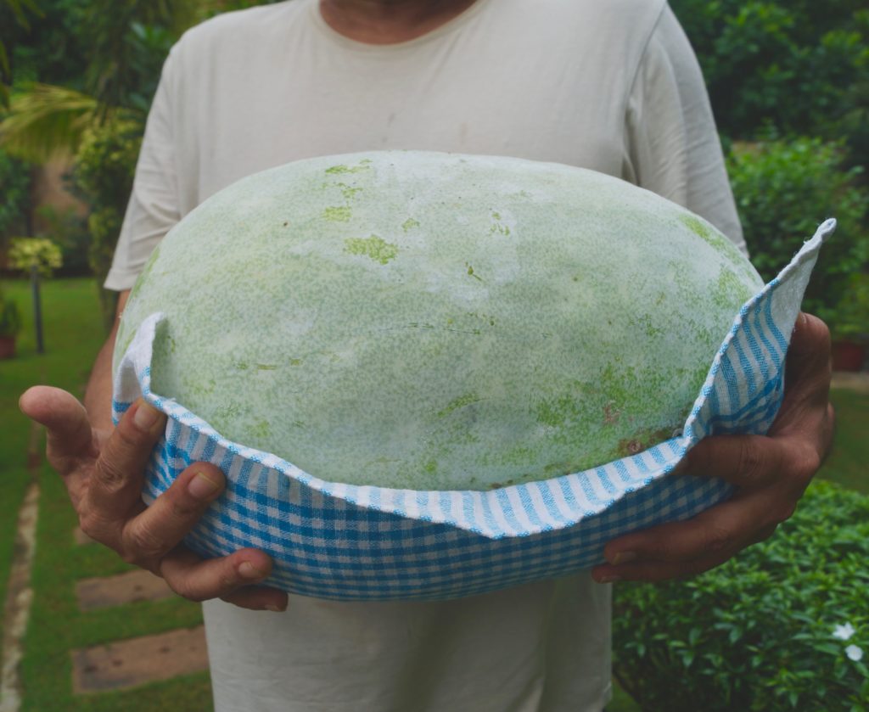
- Depth estimate for pixel 439,551, please. No need to be exact.
- approximately 32 inches
- Verify: pixel 790,463 has smaller depth from the camera than the blue and white gingham cloth. Yes or no?
- no
- Need depth of the large green melon from the camera. No need to be exact.
- approximately 32 inches
- Given pixel 638,368 and pixel 613,125, return the one closer to the camera.
- pixel 638,368
- Calculate the distance from the large green melon seen at 440,316 to pixel 638,368. No need to be exact.
- approximately 5 inches
